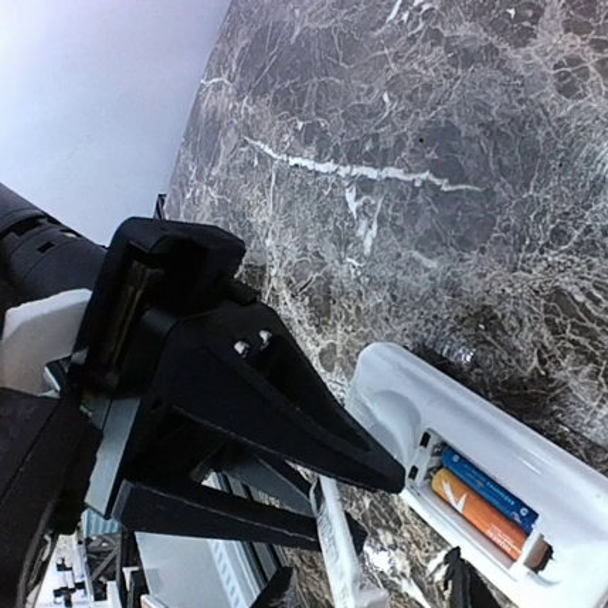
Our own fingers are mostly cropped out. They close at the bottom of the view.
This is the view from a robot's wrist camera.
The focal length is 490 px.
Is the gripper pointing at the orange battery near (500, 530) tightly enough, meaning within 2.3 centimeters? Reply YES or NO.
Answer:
NO
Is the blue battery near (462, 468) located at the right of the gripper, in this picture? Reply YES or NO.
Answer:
YES
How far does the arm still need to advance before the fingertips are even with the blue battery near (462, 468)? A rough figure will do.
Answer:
6 centimeters
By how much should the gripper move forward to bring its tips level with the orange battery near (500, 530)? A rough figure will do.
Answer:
4 centimeters
